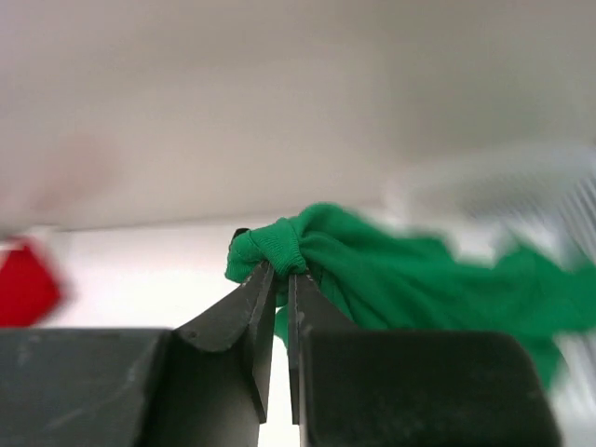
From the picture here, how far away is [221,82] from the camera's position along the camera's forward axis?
16.45 inches

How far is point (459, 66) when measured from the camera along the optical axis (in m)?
0.380

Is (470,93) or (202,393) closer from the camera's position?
(202,393)

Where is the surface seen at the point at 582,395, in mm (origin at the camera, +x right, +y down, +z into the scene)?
(290, 170, 368)

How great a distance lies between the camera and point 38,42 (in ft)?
1.284

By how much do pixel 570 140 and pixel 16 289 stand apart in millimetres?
1006

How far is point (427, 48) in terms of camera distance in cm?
36.7

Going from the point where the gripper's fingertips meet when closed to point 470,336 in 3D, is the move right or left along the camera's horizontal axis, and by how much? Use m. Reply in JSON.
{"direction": "right", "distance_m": 0.023}

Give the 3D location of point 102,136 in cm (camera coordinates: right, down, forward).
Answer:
(-27.9, -13.2, 51.7)

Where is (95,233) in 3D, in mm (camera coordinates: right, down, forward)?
(-454, 9, 811)

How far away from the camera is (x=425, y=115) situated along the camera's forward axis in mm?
440

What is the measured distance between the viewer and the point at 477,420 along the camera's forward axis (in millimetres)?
30

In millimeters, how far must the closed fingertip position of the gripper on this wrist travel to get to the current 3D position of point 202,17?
315

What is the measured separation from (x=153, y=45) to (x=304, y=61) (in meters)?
0.161

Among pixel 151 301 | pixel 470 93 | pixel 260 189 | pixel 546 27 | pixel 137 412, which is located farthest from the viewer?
pixel 151 301

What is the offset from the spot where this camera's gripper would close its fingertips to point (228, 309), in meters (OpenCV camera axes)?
(-0.011, 0.004, -0.057)

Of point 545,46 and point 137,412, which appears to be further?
point 545,46

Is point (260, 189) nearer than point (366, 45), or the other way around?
point (366, 45)

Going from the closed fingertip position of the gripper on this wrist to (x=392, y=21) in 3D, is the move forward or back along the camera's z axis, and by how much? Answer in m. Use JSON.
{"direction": "forward", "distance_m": 0.194}

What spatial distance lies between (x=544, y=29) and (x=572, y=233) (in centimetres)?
24.7

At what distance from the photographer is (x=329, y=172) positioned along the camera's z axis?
1.784 feet

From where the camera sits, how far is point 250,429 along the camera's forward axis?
3.25 inches

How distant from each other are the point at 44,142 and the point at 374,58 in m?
0.490

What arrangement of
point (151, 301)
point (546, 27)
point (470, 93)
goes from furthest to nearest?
point (151, 301) → point (470, 93) → point (546, 27)

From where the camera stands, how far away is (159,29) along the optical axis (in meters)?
0.368

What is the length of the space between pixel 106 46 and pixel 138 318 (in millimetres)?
467

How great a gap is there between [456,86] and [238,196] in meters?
0.367
